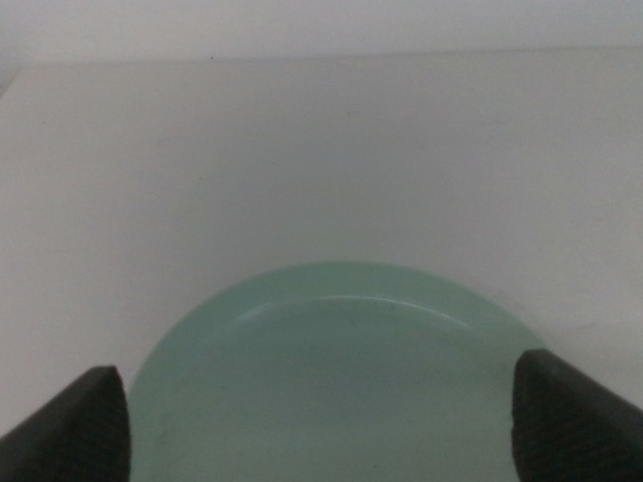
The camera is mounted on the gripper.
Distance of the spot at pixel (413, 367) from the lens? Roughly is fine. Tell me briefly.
0.29m.
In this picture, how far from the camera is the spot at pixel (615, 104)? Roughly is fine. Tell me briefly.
Depth: 0.52m.
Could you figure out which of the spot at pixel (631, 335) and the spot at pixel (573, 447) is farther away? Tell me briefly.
The spot at pixel (631, 335), it's more distant.
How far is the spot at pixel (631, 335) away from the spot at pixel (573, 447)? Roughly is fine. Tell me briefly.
Just about 0.24m.
